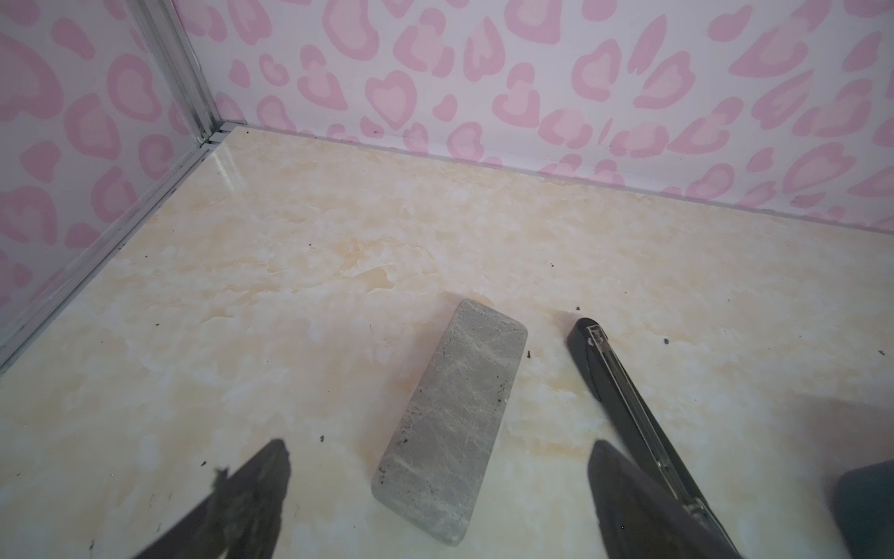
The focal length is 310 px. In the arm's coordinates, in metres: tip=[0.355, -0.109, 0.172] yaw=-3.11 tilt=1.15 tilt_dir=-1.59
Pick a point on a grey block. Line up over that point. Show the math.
Grey block: pixel (464, 388)
Where the gripper would land: (409, 507)
Error right in the image ~ 0.039 m
Error up in the image ~ 0.070 m
Image right, in the arm's axes = (cos(yaw), sin(yaw)) = (cos(-3.11), sin(-3.11)) = (-1.000, -0.032)
Image up, in the arm's axes = (-sin(yaw), cos(yaw)) = (0.032, -1.000)
Move = error right * image right + error up * image up = 0.039 * (-1.000, -0.032) + 0.070 * (0.032, -1.000) = (-0.037, -0.071) m
New position = tip + move = (0.355, -0.109) + (-0.037, -0.071) = (0.318, -0.180) m
Length of the move = sqrt((-0.037)**2 + (-0.071)**2) = 0.080 m
Already lined up (within 0.02 m)? 0.080 >= 0.02, so no
